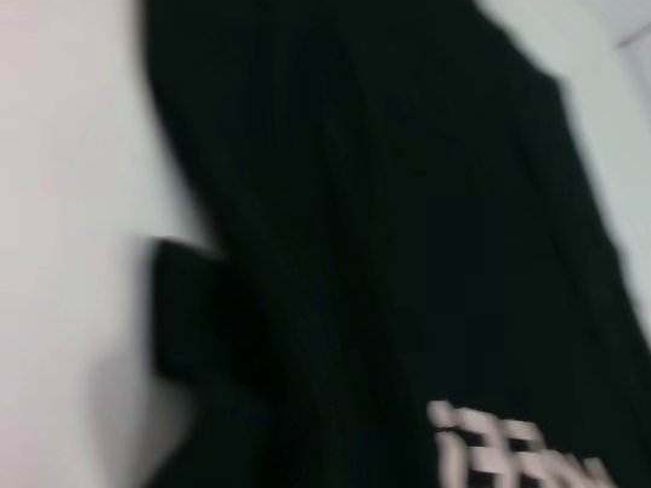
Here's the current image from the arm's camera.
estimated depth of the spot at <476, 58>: 0.62 meters.
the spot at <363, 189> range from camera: 0.39 meters.
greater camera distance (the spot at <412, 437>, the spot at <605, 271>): The spot at <605, 271>.
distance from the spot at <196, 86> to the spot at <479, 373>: 0.21 meters.
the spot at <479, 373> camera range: 0.40 meters.
